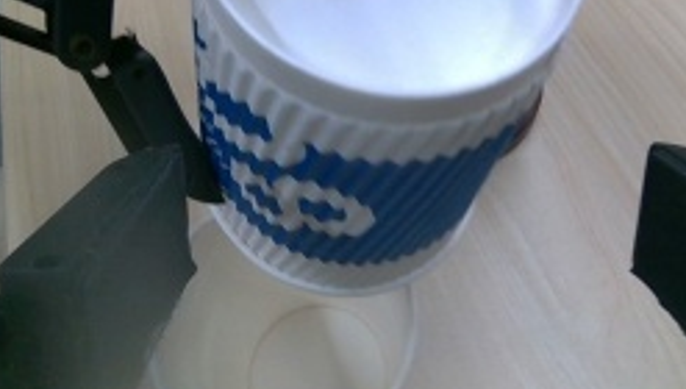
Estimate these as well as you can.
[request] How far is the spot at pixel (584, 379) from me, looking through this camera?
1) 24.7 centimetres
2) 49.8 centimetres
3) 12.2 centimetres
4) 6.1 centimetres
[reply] 1
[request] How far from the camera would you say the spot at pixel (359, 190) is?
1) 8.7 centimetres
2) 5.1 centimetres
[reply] 1
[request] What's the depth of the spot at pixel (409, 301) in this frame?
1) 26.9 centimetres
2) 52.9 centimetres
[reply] 1
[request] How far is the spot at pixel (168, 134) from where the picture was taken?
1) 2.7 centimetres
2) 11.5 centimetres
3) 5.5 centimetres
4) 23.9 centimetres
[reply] 2
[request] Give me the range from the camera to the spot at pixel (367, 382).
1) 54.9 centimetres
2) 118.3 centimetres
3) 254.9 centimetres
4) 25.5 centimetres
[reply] 4
